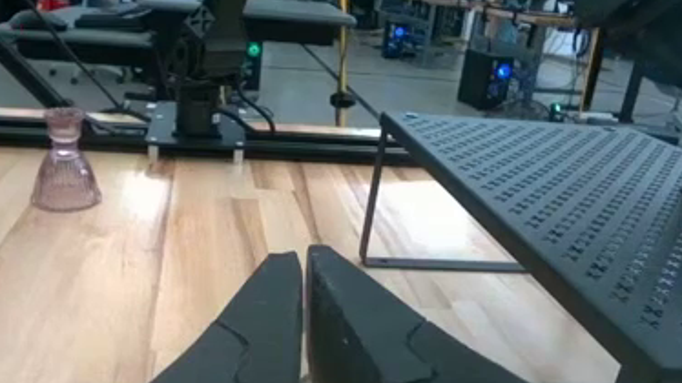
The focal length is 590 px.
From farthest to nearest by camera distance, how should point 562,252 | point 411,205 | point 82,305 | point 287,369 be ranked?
point 411,205, point 82,305, point 562,252, point 287,369

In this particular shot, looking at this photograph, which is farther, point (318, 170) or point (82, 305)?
point (318, 170)

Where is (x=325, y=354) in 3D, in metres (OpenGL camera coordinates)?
(-0.003, -0.024, -0.089)

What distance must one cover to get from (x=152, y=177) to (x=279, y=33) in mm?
561

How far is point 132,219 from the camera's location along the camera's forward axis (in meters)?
0.54

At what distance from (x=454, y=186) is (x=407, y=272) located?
0.621 ft

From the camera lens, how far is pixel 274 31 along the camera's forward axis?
1108mm

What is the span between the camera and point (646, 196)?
0.36 metres

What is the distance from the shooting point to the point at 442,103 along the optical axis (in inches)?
140.13

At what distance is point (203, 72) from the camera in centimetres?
68.1

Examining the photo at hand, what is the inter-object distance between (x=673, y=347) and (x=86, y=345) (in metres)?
0.31

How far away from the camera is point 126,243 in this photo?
1.626ft

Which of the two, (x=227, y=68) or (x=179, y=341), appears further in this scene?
(x=227, y=68)

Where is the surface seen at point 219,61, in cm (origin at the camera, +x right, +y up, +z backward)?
(-14.4, 15.4, -68.3)

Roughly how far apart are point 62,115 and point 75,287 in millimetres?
194

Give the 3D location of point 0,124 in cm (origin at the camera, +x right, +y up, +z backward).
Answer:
(-42.5, 8.3, -68.4)

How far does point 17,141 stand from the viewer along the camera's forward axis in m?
0.68

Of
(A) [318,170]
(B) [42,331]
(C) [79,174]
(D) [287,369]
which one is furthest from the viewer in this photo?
(A) [318,170]

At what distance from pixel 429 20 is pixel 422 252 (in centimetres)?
386.4

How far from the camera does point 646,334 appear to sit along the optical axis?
0.22 metres

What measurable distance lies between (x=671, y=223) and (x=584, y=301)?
0.12 m

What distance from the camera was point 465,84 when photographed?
3.85m
